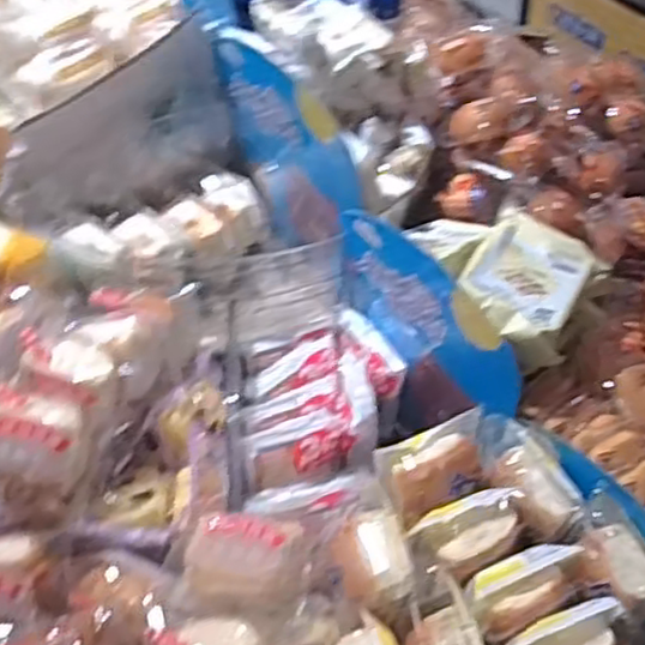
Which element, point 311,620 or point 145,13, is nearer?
point 311,620

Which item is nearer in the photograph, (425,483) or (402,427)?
(425,483)

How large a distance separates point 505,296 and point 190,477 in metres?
0.334

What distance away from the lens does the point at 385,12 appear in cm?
108.0

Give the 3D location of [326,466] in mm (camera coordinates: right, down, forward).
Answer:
(12, 141, 858)

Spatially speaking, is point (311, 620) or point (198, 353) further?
point (198, 353)

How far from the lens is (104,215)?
1.012m

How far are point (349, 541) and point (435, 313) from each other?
0.232m

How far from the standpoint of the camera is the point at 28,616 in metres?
0.743

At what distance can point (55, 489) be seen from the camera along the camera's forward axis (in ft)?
2.527

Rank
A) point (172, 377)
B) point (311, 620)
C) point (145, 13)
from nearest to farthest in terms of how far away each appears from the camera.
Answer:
point (311, 620), point (172, 377), point (145, 13)

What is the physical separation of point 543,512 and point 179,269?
49.3 cm

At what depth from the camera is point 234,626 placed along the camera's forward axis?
664 millimetres

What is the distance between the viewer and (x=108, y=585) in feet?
2.416

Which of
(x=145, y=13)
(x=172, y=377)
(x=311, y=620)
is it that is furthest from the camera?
(x=145, y=13)

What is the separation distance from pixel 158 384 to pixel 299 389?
0.137 metres

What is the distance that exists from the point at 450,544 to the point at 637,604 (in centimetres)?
16.2

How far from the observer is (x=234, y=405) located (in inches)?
35.21

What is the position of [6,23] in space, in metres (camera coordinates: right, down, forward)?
(-0.341, -0.339, 0.997)

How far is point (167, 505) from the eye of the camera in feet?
2.677

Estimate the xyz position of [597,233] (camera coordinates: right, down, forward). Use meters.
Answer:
(0.334, -0.107, 0.953)

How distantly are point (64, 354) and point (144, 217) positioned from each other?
256mm

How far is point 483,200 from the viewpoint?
0.963m
